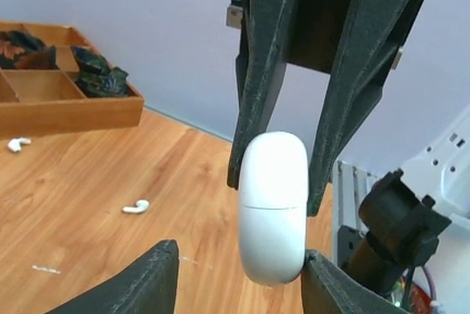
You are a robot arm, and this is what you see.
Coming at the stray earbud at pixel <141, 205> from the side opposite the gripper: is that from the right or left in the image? Left.
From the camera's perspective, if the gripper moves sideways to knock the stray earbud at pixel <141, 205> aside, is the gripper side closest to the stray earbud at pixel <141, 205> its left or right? Left.
